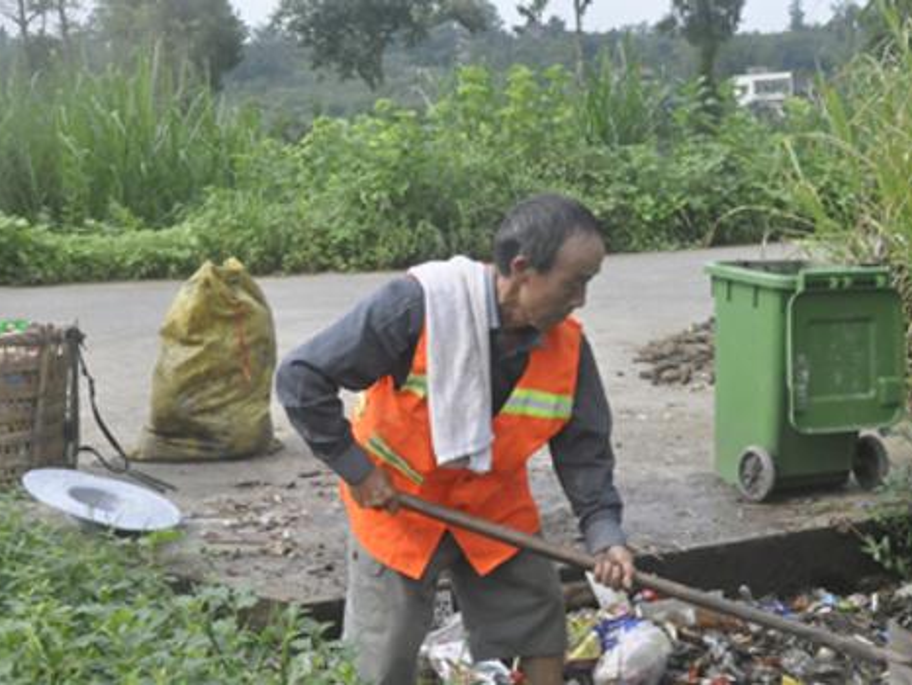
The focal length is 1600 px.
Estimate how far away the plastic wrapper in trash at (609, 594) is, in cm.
452.7
